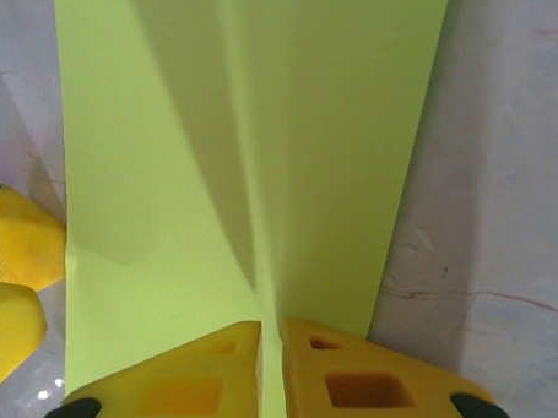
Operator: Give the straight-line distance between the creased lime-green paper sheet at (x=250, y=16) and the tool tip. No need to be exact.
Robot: 6 cm
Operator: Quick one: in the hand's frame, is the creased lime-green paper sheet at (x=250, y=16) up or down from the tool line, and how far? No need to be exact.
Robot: 6 cm up
